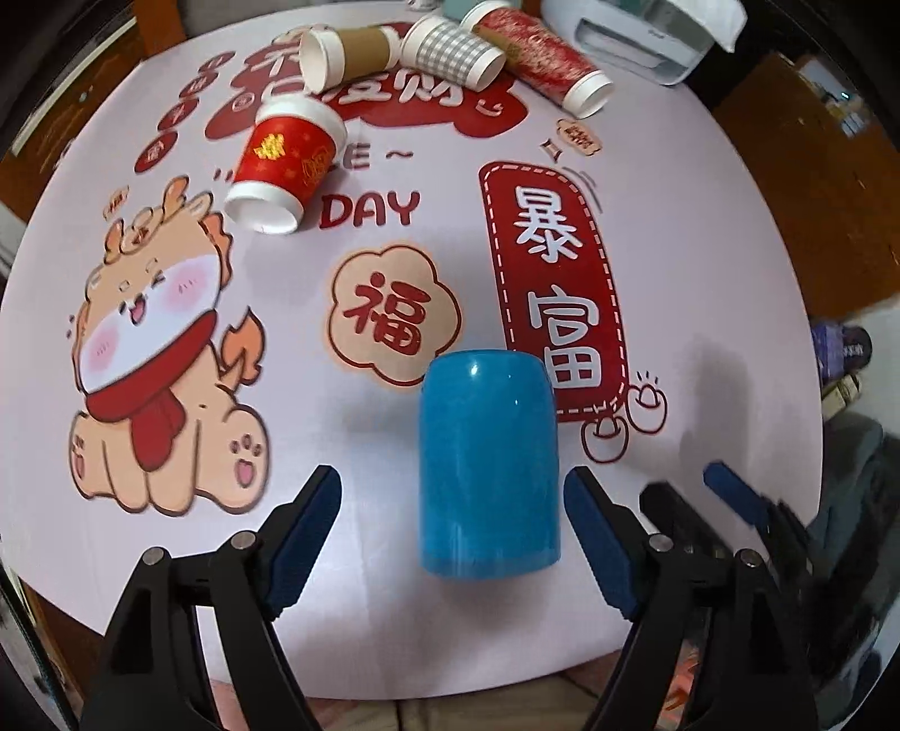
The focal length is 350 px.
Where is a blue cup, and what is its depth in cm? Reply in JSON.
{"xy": [489, 457], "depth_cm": 14.5}
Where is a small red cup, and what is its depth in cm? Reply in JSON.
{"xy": [298, 135], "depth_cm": 15.8}
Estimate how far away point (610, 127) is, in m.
0.28
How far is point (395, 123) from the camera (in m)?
0.24
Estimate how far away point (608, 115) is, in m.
0.29
